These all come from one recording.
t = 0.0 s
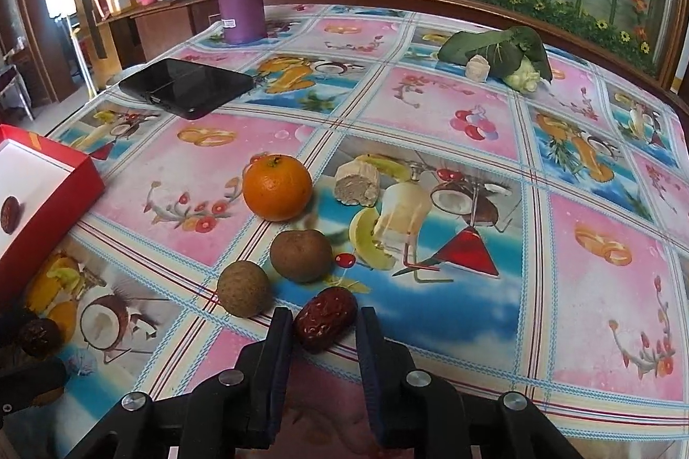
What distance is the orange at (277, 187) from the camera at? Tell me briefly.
About 15.0 cm from the camera.
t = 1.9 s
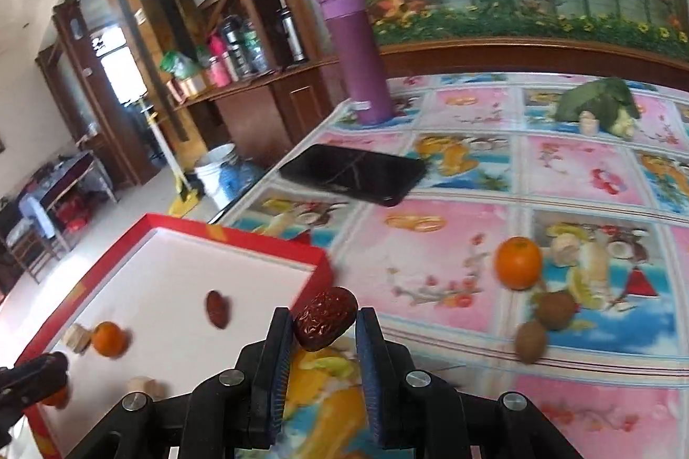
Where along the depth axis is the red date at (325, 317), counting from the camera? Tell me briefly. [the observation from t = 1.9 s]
Approximately 11.8 cm.
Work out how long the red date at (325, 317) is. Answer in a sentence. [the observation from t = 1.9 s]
It measures roughly 2.8 cm.
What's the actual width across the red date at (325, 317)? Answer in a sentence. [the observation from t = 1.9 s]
It's about 1.8 cm across.
